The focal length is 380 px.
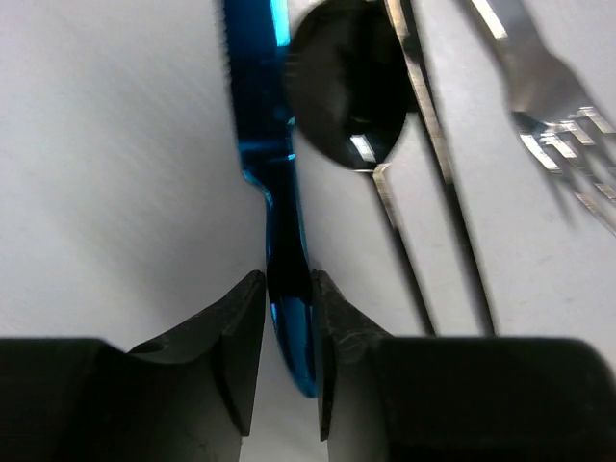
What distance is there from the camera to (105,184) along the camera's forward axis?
0.442 ft

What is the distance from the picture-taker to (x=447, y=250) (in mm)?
146

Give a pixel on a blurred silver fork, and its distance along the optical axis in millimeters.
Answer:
(553, 90), 124 millimeters

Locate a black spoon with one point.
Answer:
(346, 87)

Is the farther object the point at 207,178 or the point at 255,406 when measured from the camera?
the point at 255,406

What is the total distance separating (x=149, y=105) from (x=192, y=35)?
0.026m

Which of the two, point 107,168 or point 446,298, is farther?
point 446,298

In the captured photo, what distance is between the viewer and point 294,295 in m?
0.147

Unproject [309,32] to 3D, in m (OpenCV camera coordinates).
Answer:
(0.003, -0.058, 0.108)

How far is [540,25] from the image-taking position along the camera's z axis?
117 millimetres

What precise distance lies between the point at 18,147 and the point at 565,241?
20.3 cm

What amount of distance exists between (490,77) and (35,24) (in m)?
0.145

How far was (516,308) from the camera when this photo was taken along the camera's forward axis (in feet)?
0.513

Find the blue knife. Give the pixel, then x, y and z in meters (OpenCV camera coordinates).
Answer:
[260,96], at (-0.013, -0.044, 0.121)

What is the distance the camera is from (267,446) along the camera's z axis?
0.608ft

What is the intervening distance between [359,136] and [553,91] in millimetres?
67

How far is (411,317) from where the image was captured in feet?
0.516

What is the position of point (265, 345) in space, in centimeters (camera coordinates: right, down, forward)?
(-1.5, 4.7, 16.2)

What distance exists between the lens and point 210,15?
115mm

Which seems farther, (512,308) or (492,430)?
(512,308)
